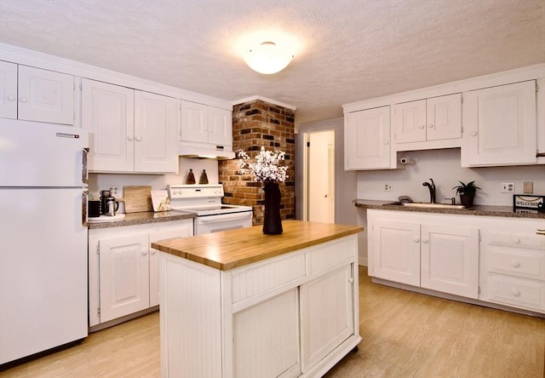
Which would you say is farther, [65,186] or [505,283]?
[505,283]

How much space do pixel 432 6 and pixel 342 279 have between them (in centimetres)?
176

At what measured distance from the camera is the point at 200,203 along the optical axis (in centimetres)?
361

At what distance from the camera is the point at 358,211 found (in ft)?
14.2

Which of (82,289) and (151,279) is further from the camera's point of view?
(151,279)

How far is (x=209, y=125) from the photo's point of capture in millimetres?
3539

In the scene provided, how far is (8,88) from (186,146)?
1510mm

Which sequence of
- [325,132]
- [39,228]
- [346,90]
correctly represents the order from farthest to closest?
[325,132] → [346,90] → [39,228]

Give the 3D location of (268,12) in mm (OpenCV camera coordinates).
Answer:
(-23, -1056, 1786)

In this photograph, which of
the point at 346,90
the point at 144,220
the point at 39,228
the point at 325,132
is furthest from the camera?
the point at 325,132

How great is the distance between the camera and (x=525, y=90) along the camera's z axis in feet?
8.84

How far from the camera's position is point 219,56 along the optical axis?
7.84 feet

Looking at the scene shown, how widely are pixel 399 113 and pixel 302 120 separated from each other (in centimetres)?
161

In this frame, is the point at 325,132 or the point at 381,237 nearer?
the point at 381,237

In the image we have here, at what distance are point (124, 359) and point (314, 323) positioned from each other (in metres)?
1.35

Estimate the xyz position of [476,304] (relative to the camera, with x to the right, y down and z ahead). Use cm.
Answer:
(197, 112, 289)

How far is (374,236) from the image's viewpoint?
345 cm

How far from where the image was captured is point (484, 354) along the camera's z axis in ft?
6.80

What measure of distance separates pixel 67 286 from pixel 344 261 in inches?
78.4

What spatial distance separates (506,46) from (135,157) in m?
3.26

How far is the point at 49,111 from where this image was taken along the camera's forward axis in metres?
2.40

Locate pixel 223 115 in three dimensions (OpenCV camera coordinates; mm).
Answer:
(-602, -906, 3676)

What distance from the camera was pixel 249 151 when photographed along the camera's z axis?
3.54 meters
